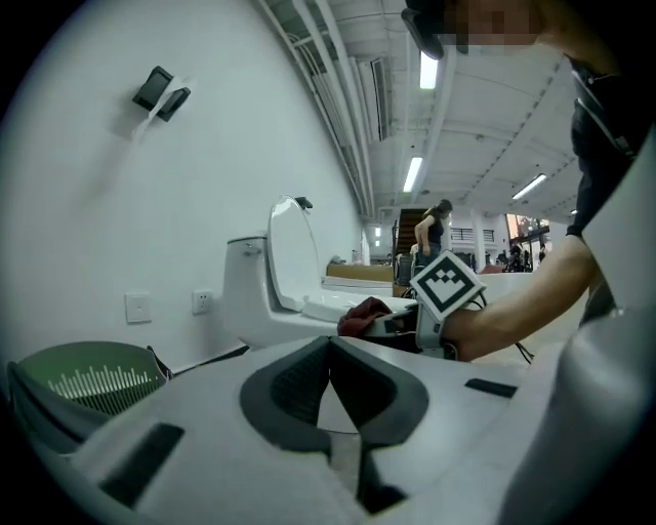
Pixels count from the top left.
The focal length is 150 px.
**For this image, determine the depth of point (396,122). Use cm. Answer in JSON.**
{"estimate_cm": 185.4}

**How far is point (291,186) beyond point (315,333) as seen from the camera in cm? Answer in JSON.**
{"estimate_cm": 80.6}

**camera to point (331,209) distance pls
Use cm. Answer in JSON.**
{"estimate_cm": 211.4}

**Tell me the distance from the camera to point (216,146). Use cm. Answer in JSON.**
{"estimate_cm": 52.1}

**Identify the one closer to the camera: point (298,142) or point (265,223). Answer in JSON.**
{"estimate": "point (265,223)"}

